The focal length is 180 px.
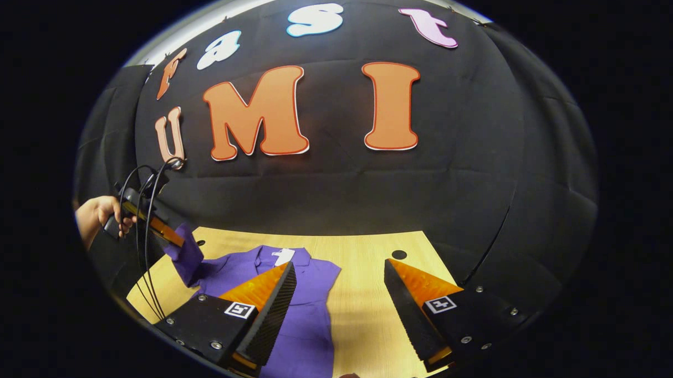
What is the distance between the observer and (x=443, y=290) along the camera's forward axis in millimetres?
78

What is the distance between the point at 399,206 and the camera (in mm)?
588

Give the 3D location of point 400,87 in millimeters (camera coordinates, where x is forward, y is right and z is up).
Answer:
(373, 169, 303)

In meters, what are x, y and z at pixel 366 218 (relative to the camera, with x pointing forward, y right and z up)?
(0.627, 0.109, -0.122)

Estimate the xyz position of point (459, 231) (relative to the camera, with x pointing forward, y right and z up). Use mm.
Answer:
(596, 514, -196)

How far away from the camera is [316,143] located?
471 mm

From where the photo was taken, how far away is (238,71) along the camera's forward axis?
1.140 feet

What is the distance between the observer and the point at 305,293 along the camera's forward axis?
38.8 centimetres

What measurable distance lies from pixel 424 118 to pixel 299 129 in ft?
1.149

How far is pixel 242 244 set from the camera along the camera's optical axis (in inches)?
24.58

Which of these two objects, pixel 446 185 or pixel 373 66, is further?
pixel 446 185

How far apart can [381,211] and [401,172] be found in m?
0.175

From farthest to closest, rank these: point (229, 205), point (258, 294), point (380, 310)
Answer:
1. point (229, 205)
2. point (380, 310)
3. point (258, 294)

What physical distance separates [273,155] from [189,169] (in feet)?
1.327

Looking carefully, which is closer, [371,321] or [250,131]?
[371,321]

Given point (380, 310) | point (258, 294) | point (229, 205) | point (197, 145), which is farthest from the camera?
point (229, 205)

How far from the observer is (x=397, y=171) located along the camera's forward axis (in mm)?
513

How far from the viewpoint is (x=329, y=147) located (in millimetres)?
478

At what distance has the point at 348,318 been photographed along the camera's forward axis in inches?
12.26

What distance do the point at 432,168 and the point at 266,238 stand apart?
697 millimetres

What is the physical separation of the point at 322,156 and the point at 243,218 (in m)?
0.455

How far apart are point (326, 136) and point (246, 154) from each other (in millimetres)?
251
